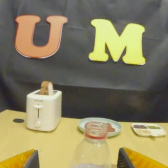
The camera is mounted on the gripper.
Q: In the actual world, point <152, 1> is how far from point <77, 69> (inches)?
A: 31.0 inches
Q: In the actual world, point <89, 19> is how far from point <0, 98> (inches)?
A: 30.2 inches
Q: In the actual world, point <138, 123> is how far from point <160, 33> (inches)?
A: 26.6 inches
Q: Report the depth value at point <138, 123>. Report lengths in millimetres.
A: 785 millimetres
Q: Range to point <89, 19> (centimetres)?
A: 94.4 centimetres
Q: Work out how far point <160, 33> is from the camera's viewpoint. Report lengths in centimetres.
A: 96.5 centimetres
